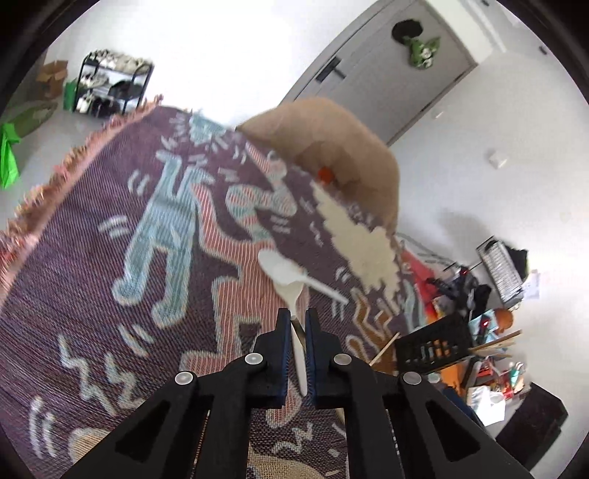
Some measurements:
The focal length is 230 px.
Do you think point <260, 320> or point <132, 350> is closer to the camera?
point <132, 350>
What's the depth to point <482, 331>?
about 42.2 cm
Which one is deeper in the image, point <173, 310> or point <450, 347>?
point <450, 347>
Compute the depth of point <286, 232> in camera coordinates.
about 32.3 cm
Point <462, 150> closer than 200 cm to the lens?
yes
